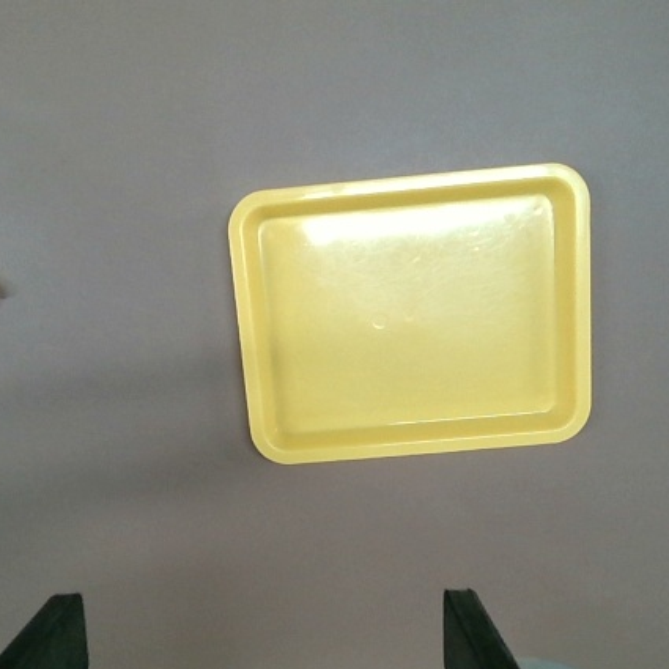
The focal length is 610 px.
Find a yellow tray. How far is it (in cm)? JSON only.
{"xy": [414, 439], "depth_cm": 60.3}
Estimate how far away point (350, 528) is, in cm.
64.4
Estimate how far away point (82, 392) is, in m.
0.629
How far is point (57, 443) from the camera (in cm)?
64.1
